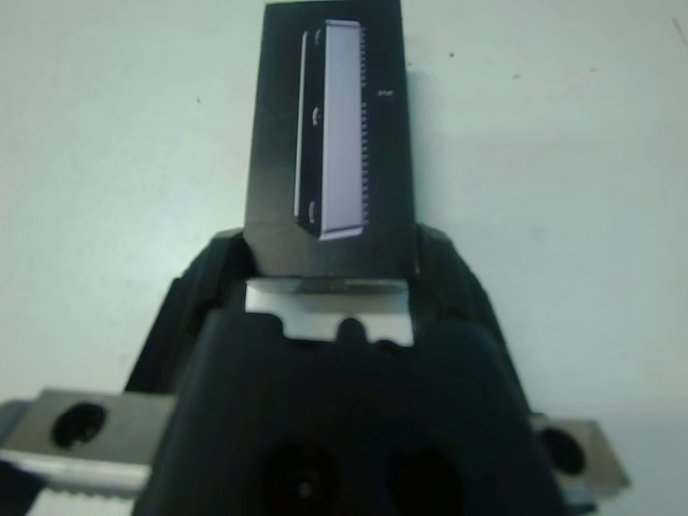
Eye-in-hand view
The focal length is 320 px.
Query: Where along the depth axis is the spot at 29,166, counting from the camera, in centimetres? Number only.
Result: 15.4
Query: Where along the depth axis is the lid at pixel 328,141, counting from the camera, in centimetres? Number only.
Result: 11.0
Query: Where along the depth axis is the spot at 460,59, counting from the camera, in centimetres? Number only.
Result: 14.8
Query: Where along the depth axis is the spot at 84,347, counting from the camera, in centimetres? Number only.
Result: 12.7
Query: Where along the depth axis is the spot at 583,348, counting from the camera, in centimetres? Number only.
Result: 11.1
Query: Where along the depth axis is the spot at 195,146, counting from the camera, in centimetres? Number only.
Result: 14.8
